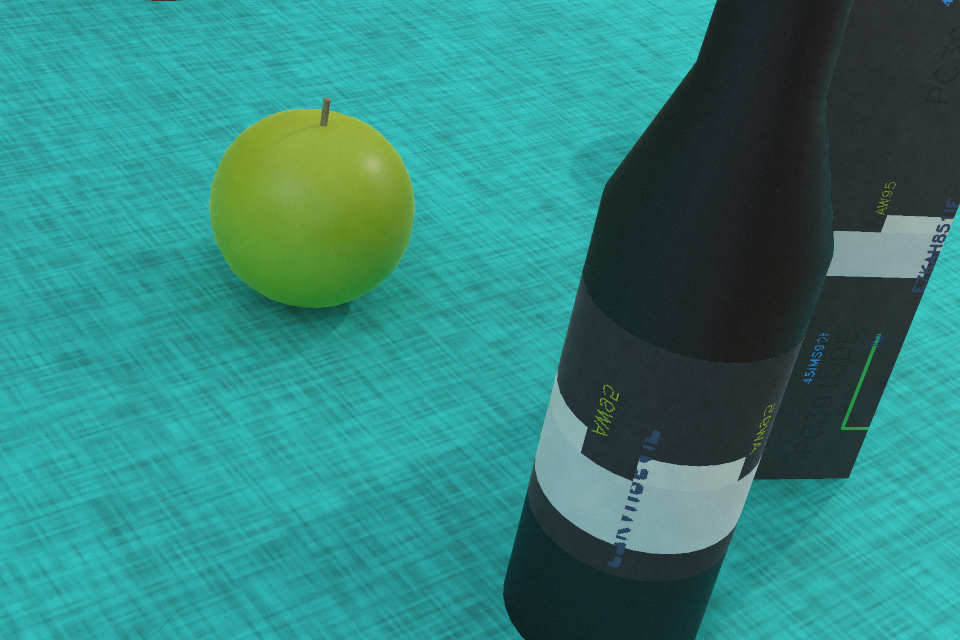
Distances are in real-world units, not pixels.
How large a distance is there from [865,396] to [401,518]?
6.38 inches

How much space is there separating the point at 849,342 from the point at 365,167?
17.4 centimetres

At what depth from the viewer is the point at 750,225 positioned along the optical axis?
362mm

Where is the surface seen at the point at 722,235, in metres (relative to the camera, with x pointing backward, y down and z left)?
(-0.363, -0.020, -0.057)

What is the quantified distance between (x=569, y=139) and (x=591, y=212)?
65mm

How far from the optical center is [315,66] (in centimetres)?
73.3

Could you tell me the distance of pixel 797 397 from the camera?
0.511 m

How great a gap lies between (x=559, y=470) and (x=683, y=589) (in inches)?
1.95

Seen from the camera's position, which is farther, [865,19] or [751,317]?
[865,19]

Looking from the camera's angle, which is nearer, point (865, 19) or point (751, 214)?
point (751, 214)

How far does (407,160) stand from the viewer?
2.210ft

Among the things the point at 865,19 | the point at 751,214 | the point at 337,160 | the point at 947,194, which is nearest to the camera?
the point at 751,214

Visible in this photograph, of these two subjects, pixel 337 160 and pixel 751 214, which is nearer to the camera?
pixel 751 214

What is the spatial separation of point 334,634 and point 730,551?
137 millimetres

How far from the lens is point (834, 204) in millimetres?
467

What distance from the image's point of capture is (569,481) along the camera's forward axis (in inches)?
16.34

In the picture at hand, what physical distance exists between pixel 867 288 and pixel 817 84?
0.485 ft

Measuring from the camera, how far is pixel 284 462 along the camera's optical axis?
0.496 m

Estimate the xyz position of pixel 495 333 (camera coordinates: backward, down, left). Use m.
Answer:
(-0.576, 0.005, -0.006)

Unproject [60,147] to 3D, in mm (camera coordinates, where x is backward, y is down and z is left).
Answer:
(-632, -71, 172)

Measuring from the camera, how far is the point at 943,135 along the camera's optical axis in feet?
1.509

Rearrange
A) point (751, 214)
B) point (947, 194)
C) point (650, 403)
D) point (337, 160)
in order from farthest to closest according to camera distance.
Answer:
point (337, 160) → point (947, 194) → point (650, 403) → point (751, 214)

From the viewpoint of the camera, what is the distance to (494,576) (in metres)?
0.470
